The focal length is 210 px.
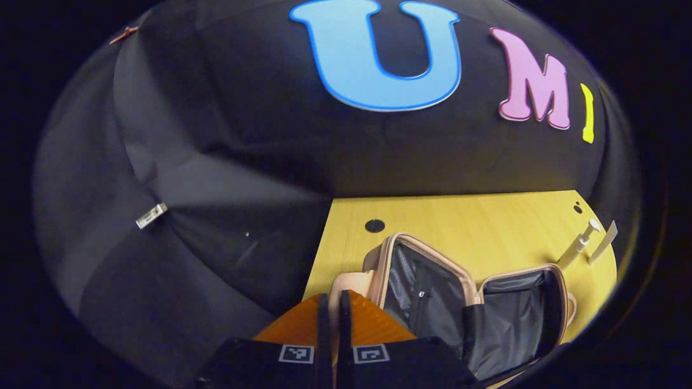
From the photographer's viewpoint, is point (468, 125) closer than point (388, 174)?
Yes

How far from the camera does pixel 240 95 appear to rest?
1.078 ft

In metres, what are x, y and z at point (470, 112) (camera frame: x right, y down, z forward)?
(0.272, -0.207, 0.354)

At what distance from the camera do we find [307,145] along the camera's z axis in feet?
1.485

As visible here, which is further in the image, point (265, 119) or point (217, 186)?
point (217, 186)

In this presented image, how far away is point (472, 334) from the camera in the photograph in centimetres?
14.4

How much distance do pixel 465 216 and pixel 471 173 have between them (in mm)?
143

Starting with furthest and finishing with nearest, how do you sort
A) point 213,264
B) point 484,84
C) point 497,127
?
point 213,264 > point 497,127 > point 484,84

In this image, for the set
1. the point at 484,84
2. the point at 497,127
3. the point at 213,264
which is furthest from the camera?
the point at 213,264

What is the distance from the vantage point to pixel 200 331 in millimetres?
316

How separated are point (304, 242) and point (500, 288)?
2.003 ft

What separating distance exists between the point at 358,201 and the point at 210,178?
1.452ft

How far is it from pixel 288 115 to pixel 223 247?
0.429m

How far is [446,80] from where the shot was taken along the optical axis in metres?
0.304

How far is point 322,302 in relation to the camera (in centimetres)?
10.8

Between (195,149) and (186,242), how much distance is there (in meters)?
0.270

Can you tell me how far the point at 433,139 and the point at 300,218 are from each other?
0.465 meters

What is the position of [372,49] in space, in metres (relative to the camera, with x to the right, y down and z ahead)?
(0.049, -0.284, 0.267)

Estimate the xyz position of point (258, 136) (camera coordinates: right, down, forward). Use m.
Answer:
(-0.195, -0.151, 0.419)

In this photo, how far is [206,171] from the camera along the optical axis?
0.428m

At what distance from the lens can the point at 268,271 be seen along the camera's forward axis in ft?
1.906

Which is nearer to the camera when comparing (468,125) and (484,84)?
(484,84)

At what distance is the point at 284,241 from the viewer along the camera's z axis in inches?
24.85
